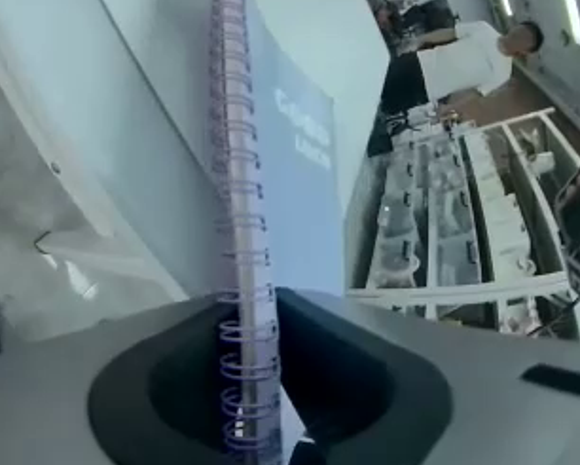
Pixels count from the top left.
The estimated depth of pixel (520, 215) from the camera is 175 centimetres.
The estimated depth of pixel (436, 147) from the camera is 258 centimetres.
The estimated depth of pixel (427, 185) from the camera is 241 centimetres.
